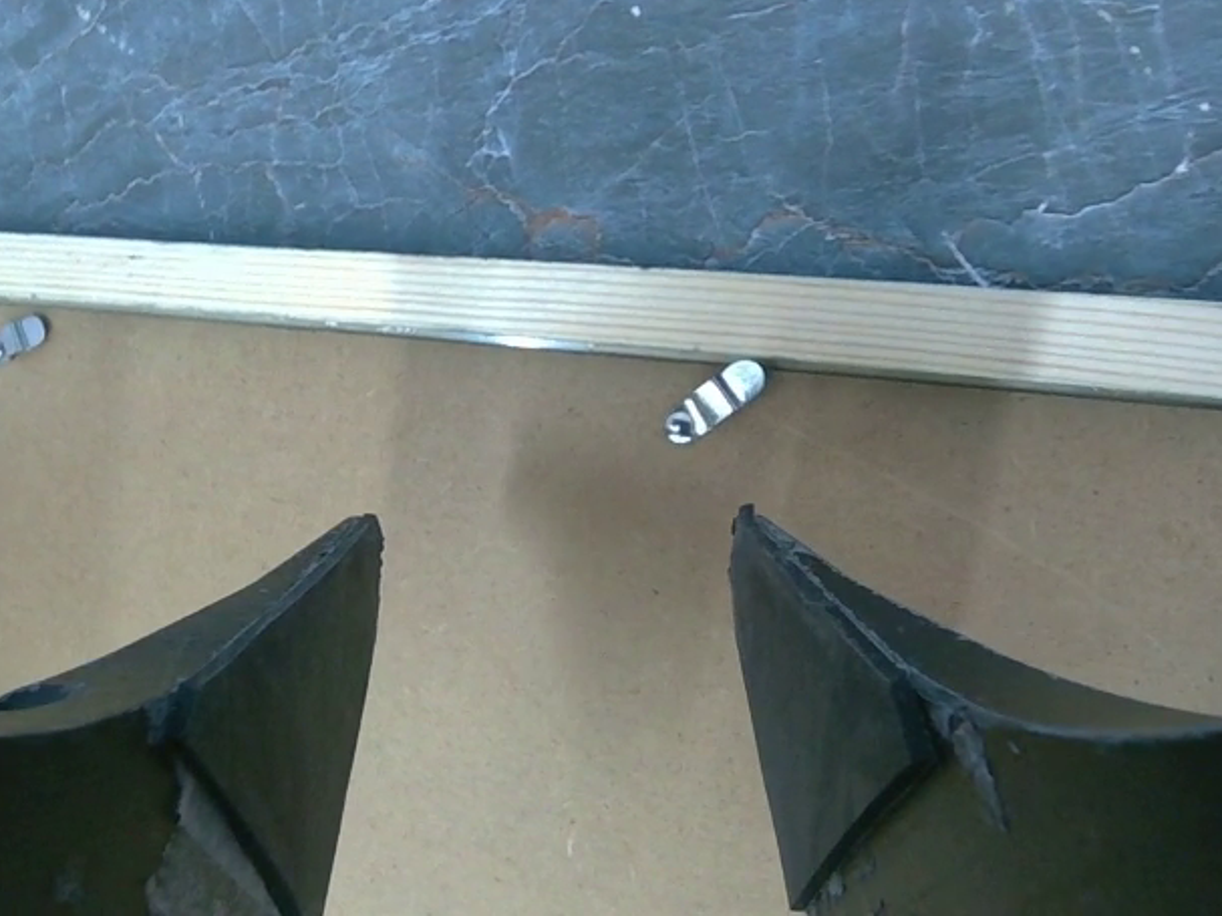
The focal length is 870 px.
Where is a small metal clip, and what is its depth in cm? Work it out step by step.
Pixel: (729, 391)
Opposite edges: (666, 436), (762, 366)
Size in pixels = sqrt((762 - 666)**2 + (436 - 366)**2) = 119 px
True size ~ 2.3 cm
Distance from the camera = focal length * true size / size in pixels = 870 * 2.3 / 119 = 16.8 cm
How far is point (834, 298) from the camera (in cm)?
16.7
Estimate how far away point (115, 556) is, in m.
0.220
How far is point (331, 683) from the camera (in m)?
0.114
